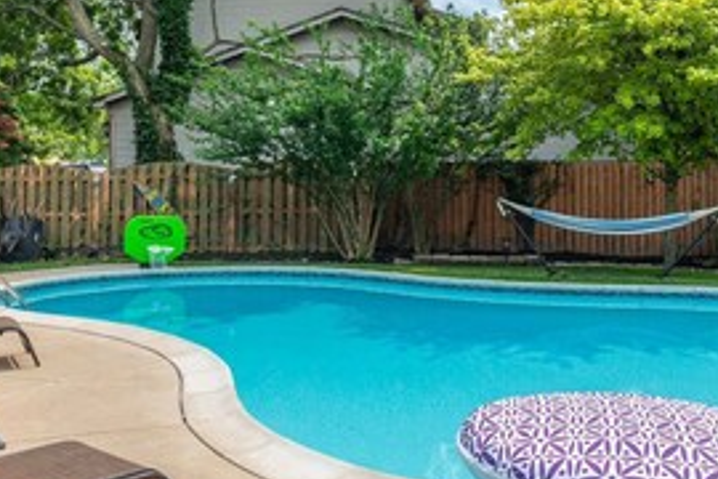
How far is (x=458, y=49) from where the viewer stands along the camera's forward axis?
12.7 metres

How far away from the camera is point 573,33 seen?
10652mm

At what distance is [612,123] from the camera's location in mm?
10596

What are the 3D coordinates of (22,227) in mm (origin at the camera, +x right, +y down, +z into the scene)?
(-5307, -187, 12797)

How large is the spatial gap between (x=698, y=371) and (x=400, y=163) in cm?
651

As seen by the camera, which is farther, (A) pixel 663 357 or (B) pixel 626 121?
(B) pixel 626 121

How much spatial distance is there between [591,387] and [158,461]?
3.87m

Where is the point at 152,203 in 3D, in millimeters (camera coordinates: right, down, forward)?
(-3354, -580, 13261)

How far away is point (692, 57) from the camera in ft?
33.9

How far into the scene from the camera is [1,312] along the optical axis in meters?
7.46

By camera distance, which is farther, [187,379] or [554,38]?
[554,38]

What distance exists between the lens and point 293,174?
13.2 m

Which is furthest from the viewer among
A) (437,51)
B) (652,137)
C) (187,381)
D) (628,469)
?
(437,51)

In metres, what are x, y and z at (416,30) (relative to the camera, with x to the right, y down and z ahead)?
(0.85, -3.19, 12.70)

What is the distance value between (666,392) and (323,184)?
770cm

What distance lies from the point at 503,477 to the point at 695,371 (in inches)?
145

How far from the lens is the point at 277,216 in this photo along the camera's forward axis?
1413 centimetres

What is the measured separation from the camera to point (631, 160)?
42.6 ft

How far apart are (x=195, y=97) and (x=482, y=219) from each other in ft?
20.3

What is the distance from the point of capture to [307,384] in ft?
21.5

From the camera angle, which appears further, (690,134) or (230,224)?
(230,224)

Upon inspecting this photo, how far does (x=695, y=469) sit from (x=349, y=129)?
902 centimetres

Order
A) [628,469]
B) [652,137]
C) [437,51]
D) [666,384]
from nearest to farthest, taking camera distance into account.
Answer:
[628,469] → [666,384] → [652,137] → [437,51]
